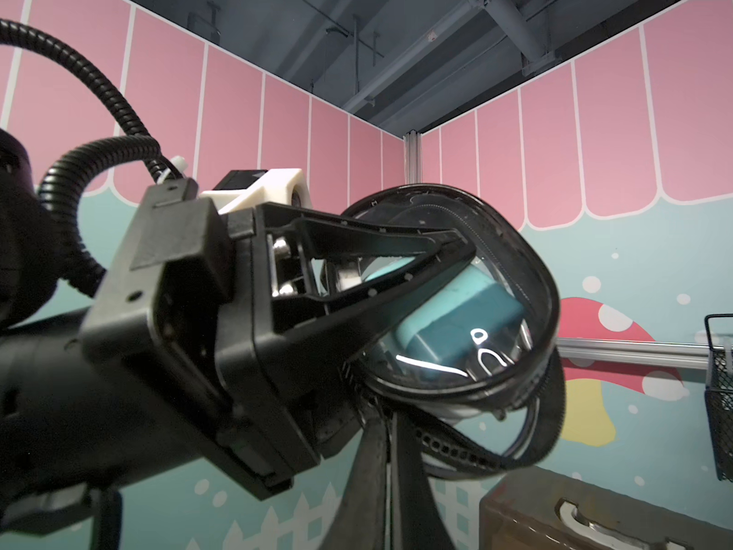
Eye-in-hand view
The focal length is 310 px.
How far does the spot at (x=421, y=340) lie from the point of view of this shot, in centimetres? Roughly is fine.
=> 9 centimetres
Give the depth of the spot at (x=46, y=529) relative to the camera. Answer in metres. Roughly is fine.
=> 0.09 metres
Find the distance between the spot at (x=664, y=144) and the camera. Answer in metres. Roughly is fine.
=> 0.46 metres
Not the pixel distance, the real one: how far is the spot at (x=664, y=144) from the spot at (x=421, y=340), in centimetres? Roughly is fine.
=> 62 centimetres
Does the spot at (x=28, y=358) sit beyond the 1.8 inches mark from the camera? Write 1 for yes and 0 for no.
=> 1
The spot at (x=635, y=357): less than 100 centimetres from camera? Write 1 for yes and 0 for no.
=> 1
